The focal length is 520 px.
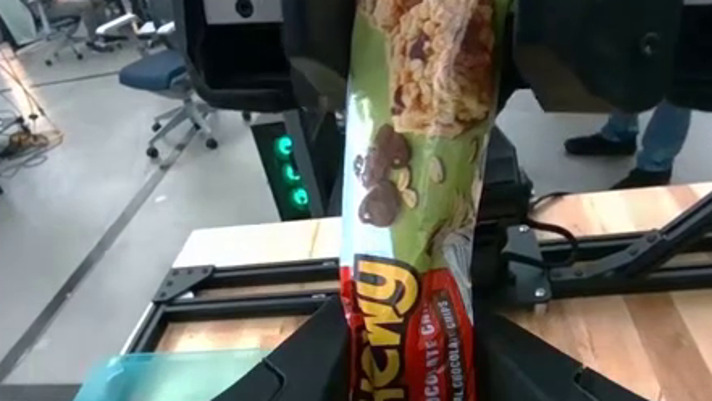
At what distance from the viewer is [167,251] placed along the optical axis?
2.37 metres

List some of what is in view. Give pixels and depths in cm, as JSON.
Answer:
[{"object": "granola bar", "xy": [404, 230], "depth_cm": 8.6}]

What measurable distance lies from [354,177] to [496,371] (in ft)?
0.13

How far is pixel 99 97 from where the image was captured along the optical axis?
14.776 ft

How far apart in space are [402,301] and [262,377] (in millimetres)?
27

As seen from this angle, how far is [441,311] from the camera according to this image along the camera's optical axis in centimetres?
8.6

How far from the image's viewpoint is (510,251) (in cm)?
54.0

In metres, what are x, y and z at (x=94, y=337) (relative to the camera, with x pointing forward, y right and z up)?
(1.951, -0.985, -0.515)

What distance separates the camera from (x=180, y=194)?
110.89 inches

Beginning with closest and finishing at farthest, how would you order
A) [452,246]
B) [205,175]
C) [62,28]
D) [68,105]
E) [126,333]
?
[452,246], [126,333], [205,175], [68,105], [62,28]

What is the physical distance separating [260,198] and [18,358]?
1214mm

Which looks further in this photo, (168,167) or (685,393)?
(168,167)

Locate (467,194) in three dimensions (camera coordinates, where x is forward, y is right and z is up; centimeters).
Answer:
(8.9, 1.9, 0.1)

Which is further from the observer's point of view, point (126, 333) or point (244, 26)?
point (126, 333)

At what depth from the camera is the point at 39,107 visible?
14.555 ft

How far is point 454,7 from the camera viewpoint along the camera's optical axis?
8.5 cm

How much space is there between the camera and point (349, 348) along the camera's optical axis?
0.09 m

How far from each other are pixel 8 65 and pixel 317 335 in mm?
5989
